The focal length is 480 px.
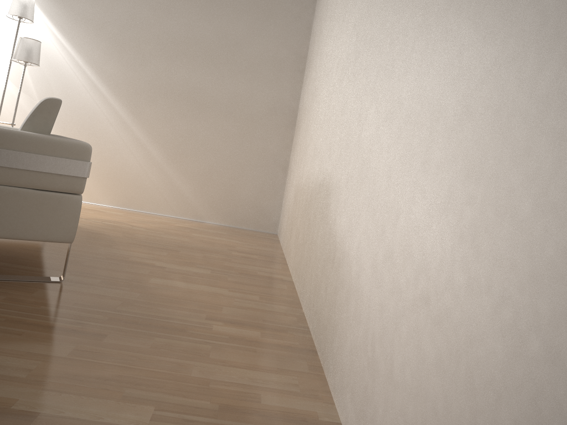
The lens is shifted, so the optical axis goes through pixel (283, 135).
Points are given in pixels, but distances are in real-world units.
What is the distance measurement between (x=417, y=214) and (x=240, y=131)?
3.73 metres

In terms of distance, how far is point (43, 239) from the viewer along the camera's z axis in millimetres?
1810

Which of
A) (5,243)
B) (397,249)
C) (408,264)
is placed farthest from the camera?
(5,243)

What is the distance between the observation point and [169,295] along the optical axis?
6.68 ft

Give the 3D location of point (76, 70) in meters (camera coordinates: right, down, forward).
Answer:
(-1.94, -0.61, 4.54)

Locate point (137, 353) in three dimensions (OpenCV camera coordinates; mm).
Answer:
(-426, 639, 1417)

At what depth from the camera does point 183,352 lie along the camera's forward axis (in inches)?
58.3

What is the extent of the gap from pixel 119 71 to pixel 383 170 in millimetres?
3850

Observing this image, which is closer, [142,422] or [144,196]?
[142,422]

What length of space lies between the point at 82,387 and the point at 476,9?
1.21m

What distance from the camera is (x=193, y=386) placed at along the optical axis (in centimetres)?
127

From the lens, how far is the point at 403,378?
0.86m

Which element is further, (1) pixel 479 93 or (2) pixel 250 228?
(2) pixel 250 228

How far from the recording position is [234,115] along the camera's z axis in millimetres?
4602

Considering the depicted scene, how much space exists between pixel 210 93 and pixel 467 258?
4.06 m

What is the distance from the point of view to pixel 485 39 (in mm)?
763

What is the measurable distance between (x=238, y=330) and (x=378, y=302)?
85 centimetres

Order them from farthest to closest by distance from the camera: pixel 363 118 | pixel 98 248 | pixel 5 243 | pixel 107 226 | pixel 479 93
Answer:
1. pixel 107 226
2. pixel 98 248
3. pixel 5 243
4. pixel 363 118
5. pixel 479 93

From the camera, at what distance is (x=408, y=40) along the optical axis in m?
1.21

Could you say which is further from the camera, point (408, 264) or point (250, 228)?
point (250, 228)

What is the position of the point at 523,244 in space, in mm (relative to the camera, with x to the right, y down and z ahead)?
(280, 128, 566)

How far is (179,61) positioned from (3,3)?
1723 millimetres

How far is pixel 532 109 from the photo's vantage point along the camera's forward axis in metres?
0.60
